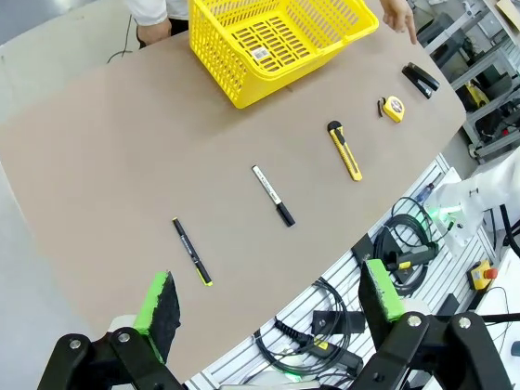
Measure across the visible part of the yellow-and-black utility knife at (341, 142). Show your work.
True size ~ 14.5 cm
Opposite edges: (331, 121), (360, 179)
Apparent size = sqrt((360 - 331)**2 + (179 - 121)**2) = 65 px
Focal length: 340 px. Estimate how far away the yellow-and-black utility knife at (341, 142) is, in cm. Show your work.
Distance = focal length * true size / apparent size = 340 * 14.5 / 65 = 75.8 cm
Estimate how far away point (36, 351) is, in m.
1.102
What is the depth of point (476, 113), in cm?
201.7
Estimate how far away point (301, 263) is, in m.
0.625
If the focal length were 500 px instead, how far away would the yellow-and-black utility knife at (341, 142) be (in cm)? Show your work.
Distance = focal length * true size / apparent size = 500 * 14.5 / 65 = 111.5 cm
